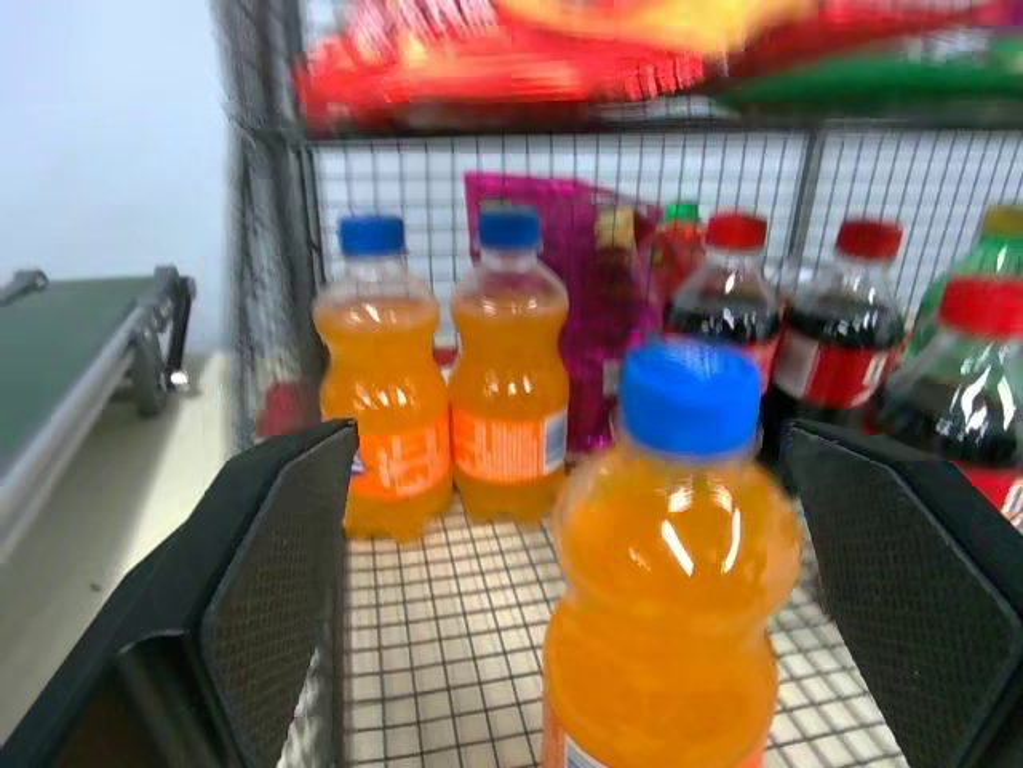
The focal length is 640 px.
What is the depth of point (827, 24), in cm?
13.0
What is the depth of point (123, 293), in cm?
46.1
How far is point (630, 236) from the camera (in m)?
0.374
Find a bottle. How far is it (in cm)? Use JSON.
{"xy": [676, 535], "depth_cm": 12.5}
